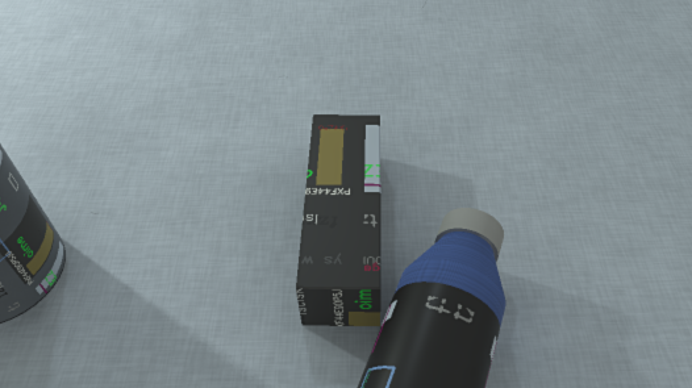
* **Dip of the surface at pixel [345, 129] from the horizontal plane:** 0°
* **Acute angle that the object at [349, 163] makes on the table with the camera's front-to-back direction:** 4°
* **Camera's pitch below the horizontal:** 47°
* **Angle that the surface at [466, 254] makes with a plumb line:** 66°
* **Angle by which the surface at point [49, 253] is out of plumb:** 0°
